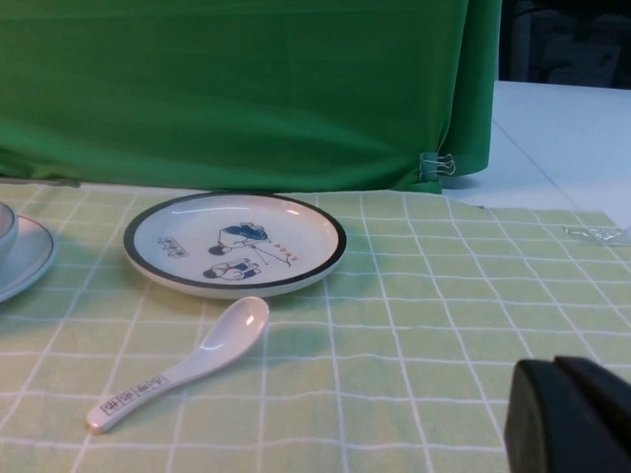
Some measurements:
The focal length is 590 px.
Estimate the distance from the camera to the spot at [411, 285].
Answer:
Roughly 51.0 cm.
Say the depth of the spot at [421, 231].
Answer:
Depth: 61.2 cm.
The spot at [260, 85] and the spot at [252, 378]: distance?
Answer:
approx 35.2 cm
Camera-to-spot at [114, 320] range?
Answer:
I'd say 43.7 cm.
